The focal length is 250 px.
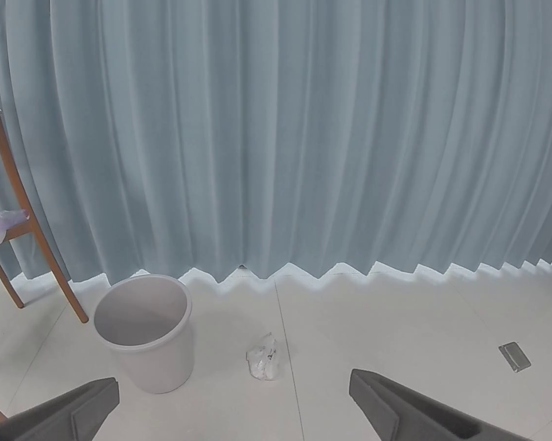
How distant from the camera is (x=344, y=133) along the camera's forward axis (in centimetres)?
70.0

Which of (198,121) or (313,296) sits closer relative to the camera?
(198,121)

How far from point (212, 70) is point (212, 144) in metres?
0.192

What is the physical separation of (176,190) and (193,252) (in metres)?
0.243

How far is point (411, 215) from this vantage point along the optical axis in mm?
901

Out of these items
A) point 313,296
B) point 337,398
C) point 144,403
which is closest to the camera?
point 144,403

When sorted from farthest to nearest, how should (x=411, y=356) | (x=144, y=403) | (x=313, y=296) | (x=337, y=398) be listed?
(x=313, y=296), (x=411, y=356), (x=337, y=398), (x=144, y=403)

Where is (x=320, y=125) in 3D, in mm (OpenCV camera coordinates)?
(134, -282, 741)

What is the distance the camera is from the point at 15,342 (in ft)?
1.630

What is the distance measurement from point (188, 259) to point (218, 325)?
0.289 meters

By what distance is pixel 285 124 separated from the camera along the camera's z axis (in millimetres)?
716

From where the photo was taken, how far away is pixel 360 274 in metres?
0.998

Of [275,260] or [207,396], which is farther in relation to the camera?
[275,260]

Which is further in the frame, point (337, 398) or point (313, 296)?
point (313, 296)

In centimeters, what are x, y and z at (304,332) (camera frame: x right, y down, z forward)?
(9.1, 33.3, 71.6)

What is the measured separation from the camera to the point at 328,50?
0.642 meters

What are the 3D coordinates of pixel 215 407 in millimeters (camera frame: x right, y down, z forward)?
(-131, 433, 475)

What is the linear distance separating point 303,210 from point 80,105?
30.05 inches

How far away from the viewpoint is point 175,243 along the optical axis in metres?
0.819

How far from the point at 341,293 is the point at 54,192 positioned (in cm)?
105.6

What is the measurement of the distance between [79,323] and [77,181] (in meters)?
0.471

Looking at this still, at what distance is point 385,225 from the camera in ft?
2.834

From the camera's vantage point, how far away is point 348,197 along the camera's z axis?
33.22 inches
